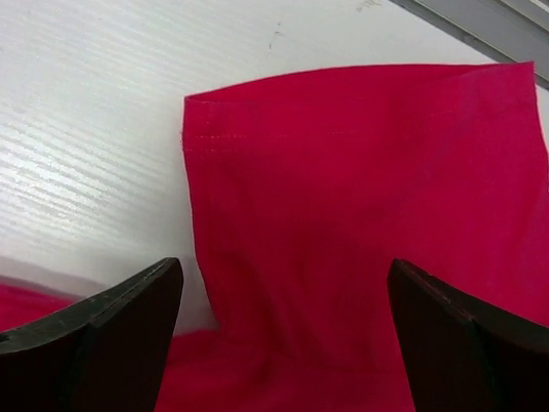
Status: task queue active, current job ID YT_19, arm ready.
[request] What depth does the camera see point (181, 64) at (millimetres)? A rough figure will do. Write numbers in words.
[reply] one hundred seventy-six millimetres
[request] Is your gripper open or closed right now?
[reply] It's open.
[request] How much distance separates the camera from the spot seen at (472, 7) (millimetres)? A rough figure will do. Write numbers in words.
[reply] two hundred nineteen millimetres
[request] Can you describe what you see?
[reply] A red piece of fabric with a stitched hem lies on a pale surface, with two dark gripper fingers in the foreground and a grey strip in the top right corner.
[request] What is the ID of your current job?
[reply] YT_19
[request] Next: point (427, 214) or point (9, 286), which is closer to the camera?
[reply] point (9, 286)
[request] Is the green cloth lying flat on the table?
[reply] The cloth is red, not green.
